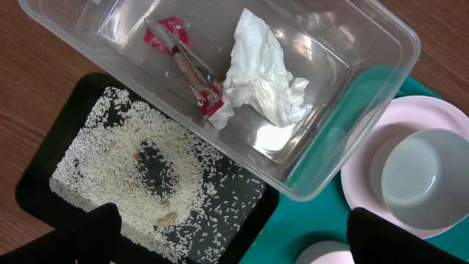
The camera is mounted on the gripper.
Gripper needs to go left or right to reach the napkin at column 261, row 73?
=> right
How far ahead, along the approach direction, is the napkin at column 261, row 73 from the gripper fingers? Roughly is fine.
=> 191 millimetres
How far do the arm's fingertips sit from the black tray at column 242, row 213? Roughly is fine.
=> 238 millimetres
